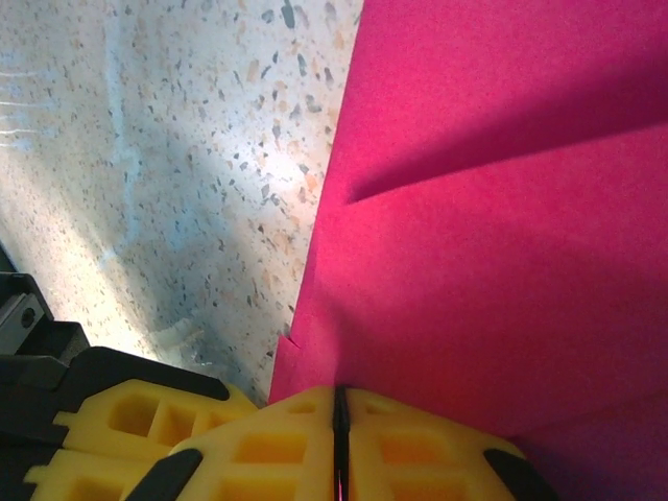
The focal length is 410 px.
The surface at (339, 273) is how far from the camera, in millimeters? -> 81 millimeters from the camera.
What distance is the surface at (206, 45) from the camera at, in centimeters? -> Close to 9 centimeters.
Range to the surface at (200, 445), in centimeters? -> Looks like 6 centimeters.
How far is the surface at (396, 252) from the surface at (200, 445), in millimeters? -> 44 millimeters
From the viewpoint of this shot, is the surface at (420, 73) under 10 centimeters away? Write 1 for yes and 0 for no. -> 1
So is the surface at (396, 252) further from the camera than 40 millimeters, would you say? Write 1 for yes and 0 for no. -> 1
